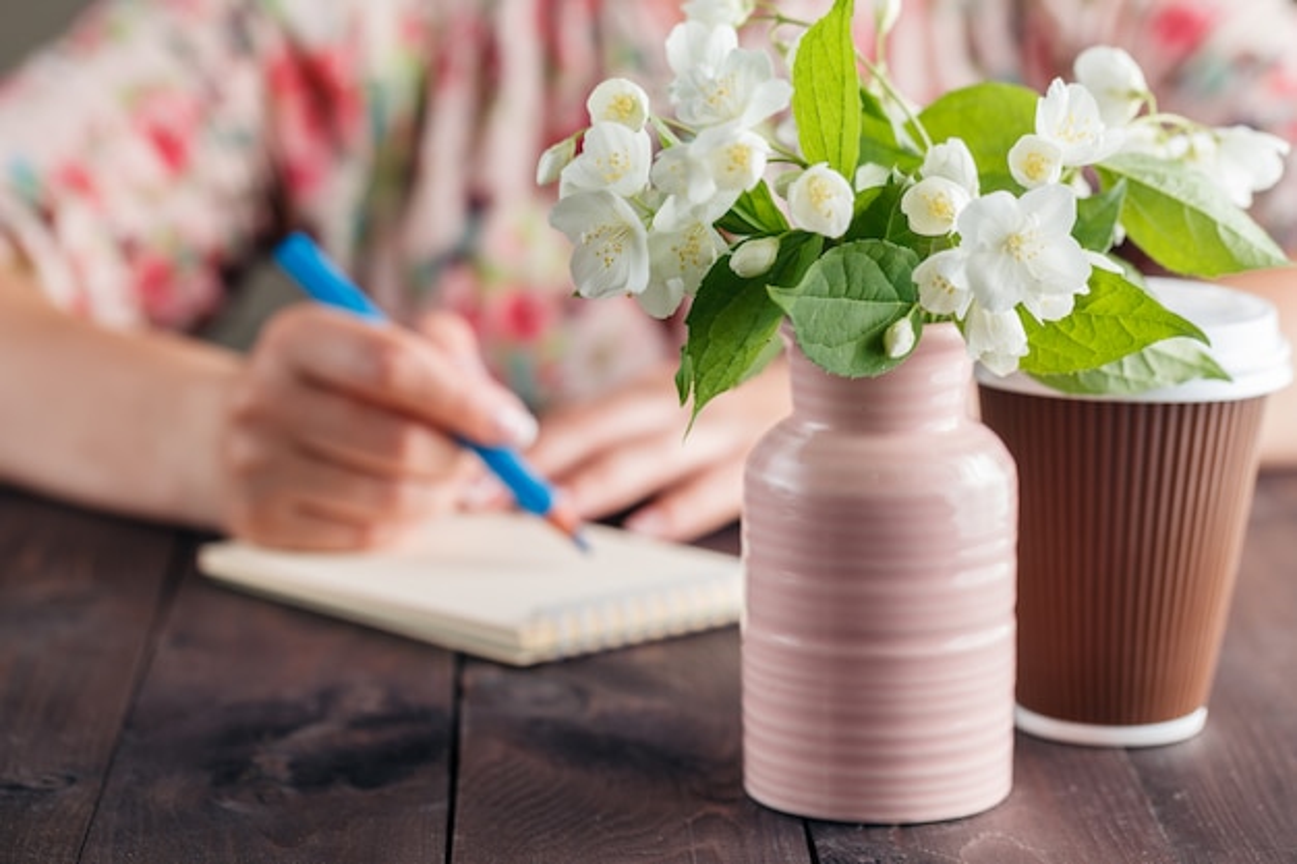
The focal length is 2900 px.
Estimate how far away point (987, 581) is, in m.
0.74
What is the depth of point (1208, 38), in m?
1.30
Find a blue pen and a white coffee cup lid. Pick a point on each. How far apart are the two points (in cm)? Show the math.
Blue pen: pixel (363, 307), depth ≈ 104.4 cm
White coffee cup lid: pixel (1229, 349), depth ≈ 75.6 cm
Offset in the image plane ≈ 25.5 cm
Depth offset = 104.4 − 75.6 = 28.8 cm
Straight-line distance = √(offset in the image plane² + depth offset²) = √(25.5² + 28.8²) = 38.5 cm
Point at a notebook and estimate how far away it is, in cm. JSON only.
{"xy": [502, 585], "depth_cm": 95.0}
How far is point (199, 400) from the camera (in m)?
1.13
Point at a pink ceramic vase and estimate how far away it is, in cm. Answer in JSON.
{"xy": [879, 597], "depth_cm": 72.9}
